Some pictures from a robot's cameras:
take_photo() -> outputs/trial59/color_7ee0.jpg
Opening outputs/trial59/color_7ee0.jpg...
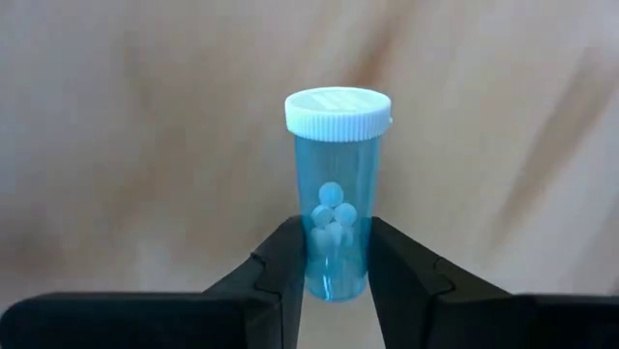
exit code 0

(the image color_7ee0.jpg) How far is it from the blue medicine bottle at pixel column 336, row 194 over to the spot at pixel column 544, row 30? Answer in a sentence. The estimated distance from the spot at pixel column 544, row 30 to the blue medicine bottle at pixel column 336, row 194 is 0.132m.
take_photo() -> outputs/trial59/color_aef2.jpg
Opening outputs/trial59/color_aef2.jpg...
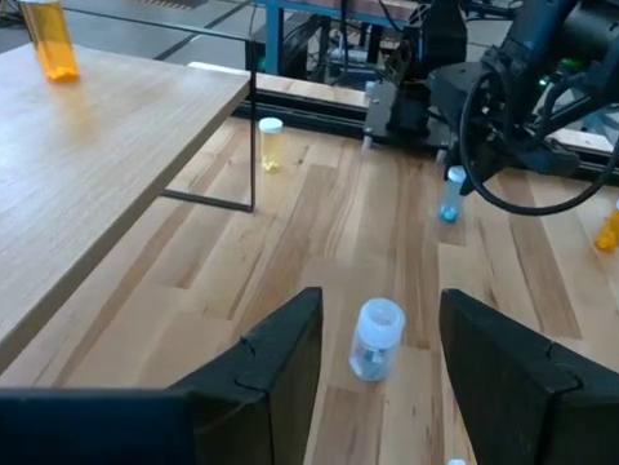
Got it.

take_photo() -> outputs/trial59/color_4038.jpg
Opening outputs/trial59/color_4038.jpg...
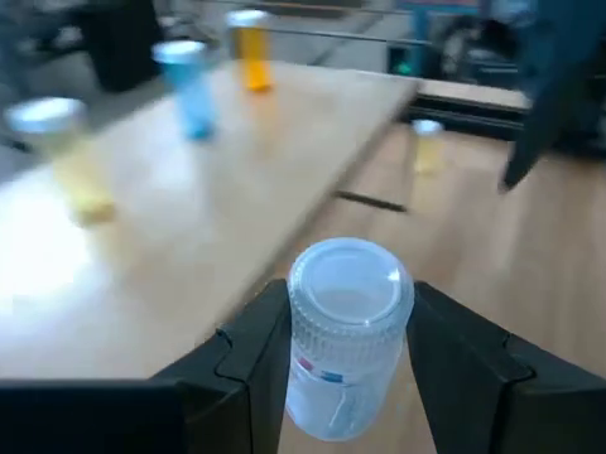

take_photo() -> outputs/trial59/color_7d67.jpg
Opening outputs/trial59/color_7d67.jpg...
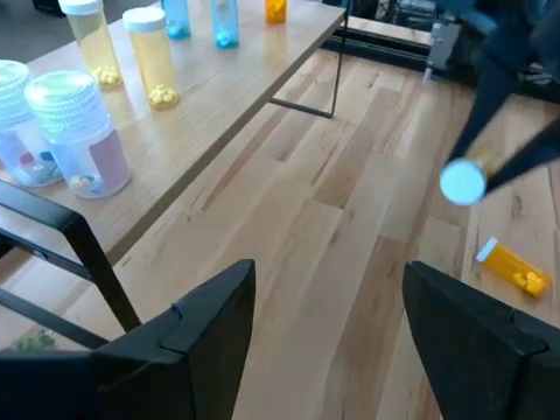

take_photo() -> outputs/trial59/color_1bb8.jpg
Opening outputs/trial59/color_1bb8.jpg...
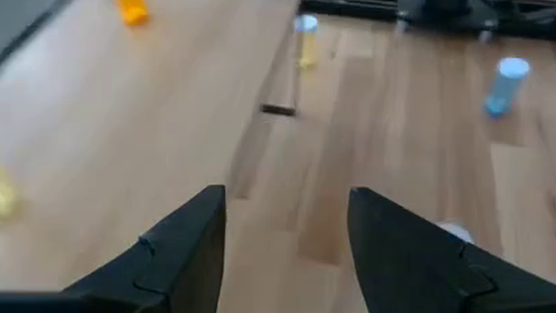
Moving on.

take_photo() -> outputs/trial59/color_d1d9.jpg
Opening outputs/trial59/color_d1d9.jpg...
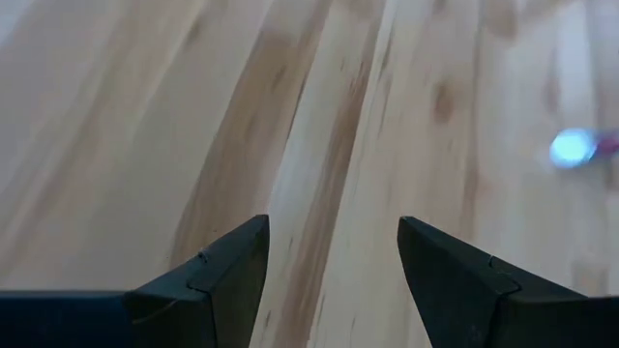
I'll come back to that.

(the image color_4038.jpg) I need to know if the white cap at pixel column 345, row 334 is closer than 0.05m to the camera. no
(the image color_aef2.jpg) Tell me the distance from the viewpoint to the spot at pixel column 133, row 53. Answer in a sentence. The estimated depth of the spot at pixel column 133, row 53 from the camera is 2.940m.
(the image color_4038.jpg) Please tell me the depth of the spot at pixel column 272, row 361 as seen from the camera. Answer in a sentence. Seen from the camera, the spot at pixel column 272, row 361 lies at a depth of 0.075m.
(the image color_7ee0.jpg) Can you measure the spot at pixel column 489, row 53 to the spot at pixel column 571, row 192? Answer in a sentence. The direct distance between the spot at pixel column 489, row 53 and the spot at pixel column 571, row 192 works out to 0.100m.
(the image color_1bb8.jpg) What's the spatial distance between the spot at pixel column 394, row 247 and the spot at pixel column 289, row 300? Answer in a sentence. From the spot at pixel column 394, row 247 to the spot at pixel column 289, row 300 it is 0.292m.
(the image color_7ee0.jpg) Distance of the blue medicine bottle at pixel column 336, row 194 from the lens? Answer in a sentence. Looking through the camera, the blue medicine bottle at pixel column 336, row 194 is about 0.086m away.
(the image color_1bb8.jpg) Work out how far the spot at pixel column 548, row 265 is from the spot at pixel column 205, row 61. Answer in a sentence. The estimated distance from the spot at pixel column 205, row 61 to the spot at pixel column 548, row 265 is 0.323m.
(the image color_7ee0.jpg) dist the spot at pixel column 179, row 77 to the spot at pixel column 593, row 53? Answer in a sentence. The direct distance between the spot at pixel column 179, row 77 and the spot at pixel column 593, row 53 works out to 0.190m.
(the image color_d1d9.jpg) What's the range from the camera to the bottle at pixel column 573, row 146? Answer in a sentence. From the lens, the bottle at pixel column 573, row 146 is about 0.243m away.
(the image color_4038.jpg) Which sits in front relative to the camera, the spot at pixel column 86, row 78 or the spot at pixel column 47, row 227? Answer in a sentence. Weighing the spot at pixel column 86, row 78 against the spot at pixel column 47, row 227 for camera distance, the nearer is the spot at pixel column 47, row 227.
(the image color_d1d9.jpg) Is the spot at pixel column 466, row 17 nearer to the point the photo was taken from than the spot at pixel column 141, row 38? no
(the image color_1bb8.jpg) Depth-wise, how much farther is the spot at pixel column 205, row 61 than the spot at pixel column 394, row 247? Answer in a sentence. The front-to-back separation from the spot at pixel column 394, row 247 back to the spot at pixel column 205, row 61 is 0.237m.
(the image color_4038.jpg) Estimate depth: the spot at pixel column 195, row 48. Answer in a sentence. Looking through the camera, the spot at pixel column 195, row 48 is about 0.270m away.
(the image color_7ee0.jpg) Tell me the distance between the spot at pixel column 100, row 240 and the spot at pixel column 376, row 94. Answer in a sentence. In the real scene, the spot at pixel column 100, row 240 and the spot at pixel column 376, row 94 are separated by 0.099m, point to point.
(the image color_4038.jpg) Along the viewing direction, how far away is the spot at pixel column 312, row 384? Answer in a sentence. Along the camera's viewing axis, the spot at pixel column 312, row 384 is 0.114m out.
